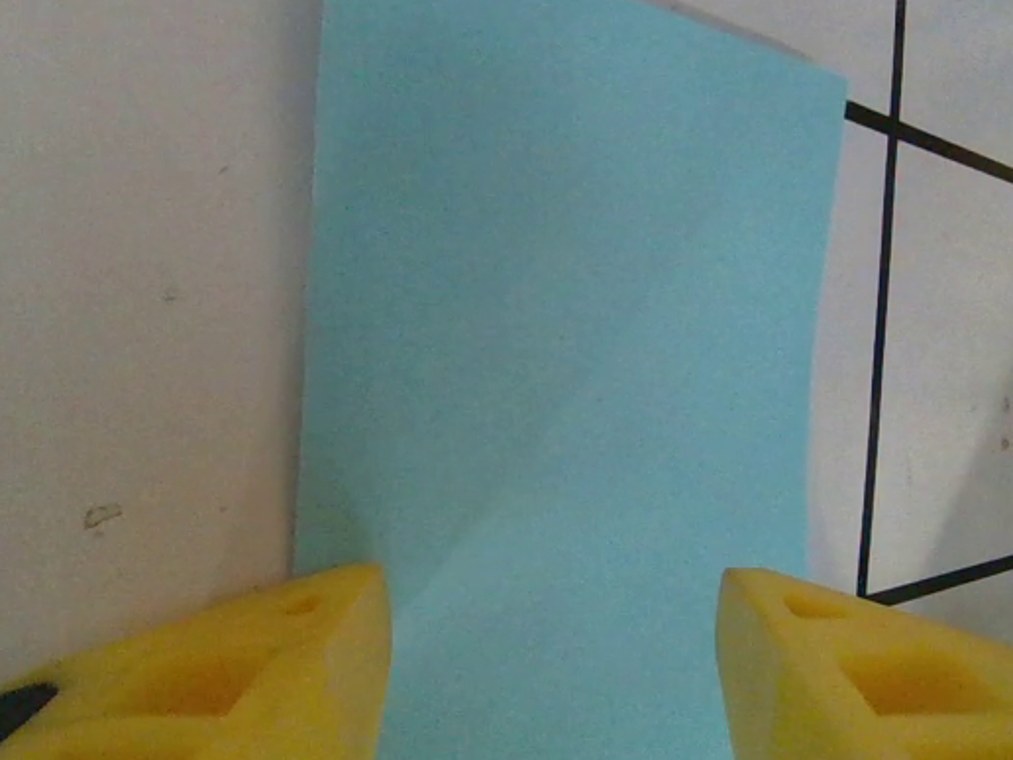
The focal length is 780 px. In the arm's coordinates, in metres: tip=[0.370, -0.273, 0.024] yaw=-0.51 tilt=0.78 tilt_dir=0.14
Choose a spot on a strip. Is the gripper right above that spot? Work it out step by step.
Strip: at (552, 670)
Going straight down, the gripper lands at: (485, 572)
Offset right in the image ≈ 0.012 m
Offset up in the image ≈ -0.016 m
Image right, in the arm's axes = (cos(yaw), sin(yaw)) = (cos(-0.51), sin(-0.51)) = (0.873, -0.488)
Image up, in the arm's axes = (-sin(yaw), cos(yaw)) = (0.488, 0.873)
Move = offset right · image right + offset up · image up = 0.012 · (0.873, -0.488) + (-0.016) · (0.488, 0.873) = (0.003, -0.020) m
Goal = tip + move = (0.370, -0.273) + (0.003, -0.020) = (0.373, -0.293) m
Length of the move = √(0.003² + (-0.020)²) = 0.02022 m
Lined up (within 0.02 m)? 0.02022 ≥ 0.02, so no
